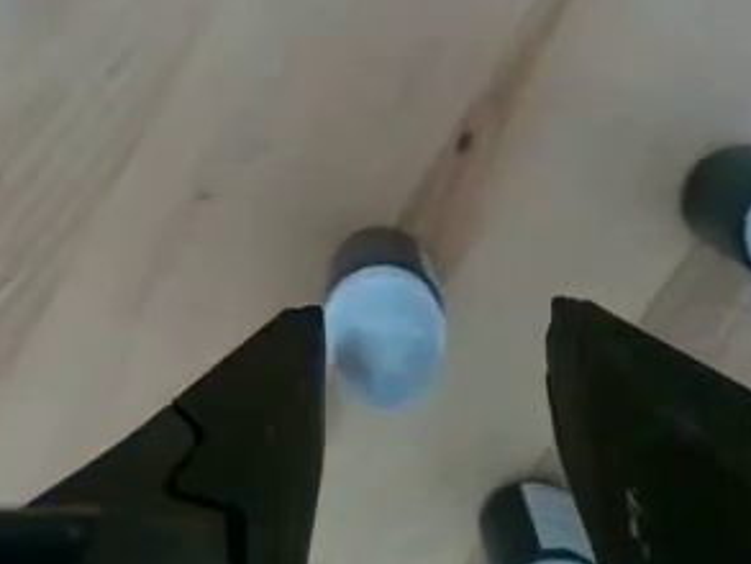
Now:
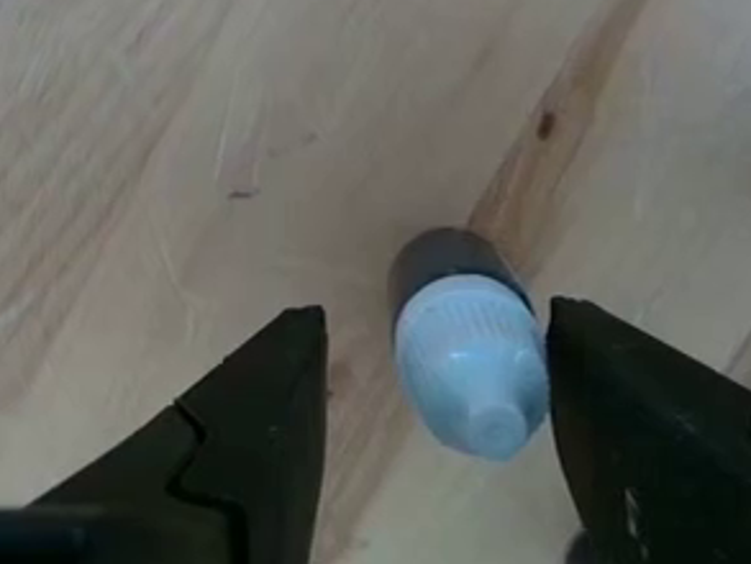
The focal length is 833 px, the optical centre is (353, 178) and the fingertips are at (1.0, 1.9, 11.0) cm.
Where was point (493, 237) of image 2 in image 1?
[418, 234]
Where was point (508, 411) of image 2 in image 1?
[403, 374]
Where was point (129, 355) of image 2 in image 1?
[106, 330]
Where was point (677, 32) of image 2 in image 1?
[577, 63]
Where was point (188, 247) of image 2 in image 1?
[159, 238]
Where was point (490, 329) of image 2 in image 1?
[400, 310]
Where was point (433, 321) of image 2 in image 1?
[354, 303]
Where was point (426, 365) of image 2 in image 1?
[346, 338]
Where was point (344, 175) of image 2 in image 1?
[293, 180]
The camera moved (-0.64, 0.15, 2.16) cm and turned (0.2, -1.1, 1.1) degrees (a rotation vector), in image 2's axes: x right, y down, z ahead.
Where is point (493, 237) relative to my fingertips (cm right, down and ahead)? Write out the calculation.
Match in image 1: (418, 234)
Lens distortion: small
Without the rotation = (418, 234) rotated by (-0.2, 1.1, -1.1) degrees = (435, 236)
Parallax in x = 435 - 493 = -58 px
Pixels from centre = 435 - 353 = 82 px
Depth = (focal length · move right - pixels from centre · move ahead) / parallax = (833 · (-0.64) - 82 · 2.16) / (-58) = (-533.12 - 177.12) / (-58) = -710.24 / (-58) = 12.2 cm
Right of the camera = (x - centre x) · depth / focal length = (493 - 353) · 12.2 / 833 = 2.1 cm
Down from the camera = (y - centre y) · depth / focal length = (237 - 178) · 12.2 / 833 = 0.9 cm
Offset = (right, down, depth) - fingertips = (2.1, 0.9, 12.2) - (1.0, 1.9, 11.0) = (1.1, -1.0, 1.2) cm
Between the fingers? no
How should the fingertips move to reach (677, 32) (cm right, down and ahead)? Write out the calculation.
Match in image 1: (577, 63)
Lens distortion: small
Without the rotation = (577, 63) rotated by (-0.2, 1.1, -1.1) degrees = (592, 61)
Parallax in x = 592 - 677 = -85 px
Pixels from centre = 592 - 353 = 239 px
Depth = (focal length · move right - pixels from centre · move ahead) / parallax = (833 · (-0.64) - 239 · 2.16) / (-85) = (-533.12 - 516.24) / (-85) = -1049.36 / (-85) = 12.3 cm
Right of the camera = (x - centre x) · depth / focal length = (677 - 353) · 12.3 / 833 = 4.8 cm
Down from the camera = (y - centre y) · depth / focal length = (32 - 178) · 12.3 / 833 = -2.2 cm
Offset = (right, down, depth) - fingertips = (4.8, -2.2, 12.3) - (1.0, 1.9, 11.0) = (3.8, -4.1, 1.3) cm
Between the fingers? no
